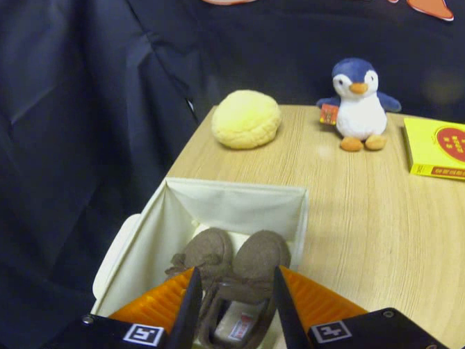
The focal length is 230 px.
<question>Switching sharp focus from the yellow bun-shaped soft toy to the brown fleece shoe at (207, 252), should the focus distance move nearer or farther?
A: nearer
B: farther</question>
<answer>A</answer>
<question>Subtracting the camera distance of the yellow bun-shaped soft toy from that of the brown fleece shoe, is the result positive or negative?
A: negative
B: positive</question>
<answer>A</answer>
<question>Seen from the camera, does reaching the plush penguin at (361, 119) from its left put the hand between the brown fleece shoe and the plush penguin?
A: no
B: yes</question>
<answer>B</answer>
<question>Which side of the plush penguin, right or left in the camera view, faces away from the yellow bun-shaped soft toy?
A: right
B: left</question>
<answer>A</answer>
